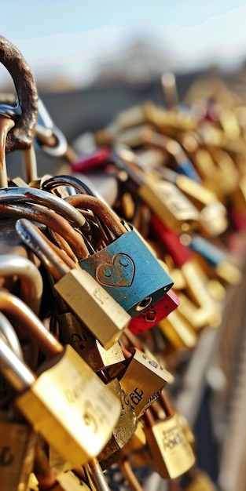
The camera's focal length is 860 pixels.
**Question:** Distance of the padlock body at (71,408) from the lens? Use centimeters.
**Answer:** The padlock body at (71,408) appears at a camera distance of 33 cm.

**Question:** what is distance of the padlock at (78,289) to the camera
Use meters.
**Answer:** Measured from the camera, the padlock at (78,289) is 0.37 m away.

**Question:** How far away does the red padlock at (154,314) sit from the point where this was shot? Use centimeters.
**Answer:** From where the picture was taken, the red padlock at (154,314) is about 45 cm away.

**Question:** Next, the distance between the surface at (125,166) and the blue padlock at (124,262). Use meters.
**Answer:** The surface at (125,166) and the blue padlock at (124,262) are 0.24 m apart.

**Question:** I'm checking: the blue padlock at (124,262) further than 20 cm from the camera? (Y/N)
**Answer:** Y

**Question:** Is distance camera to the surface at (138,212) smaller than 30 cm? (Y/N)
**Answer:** N

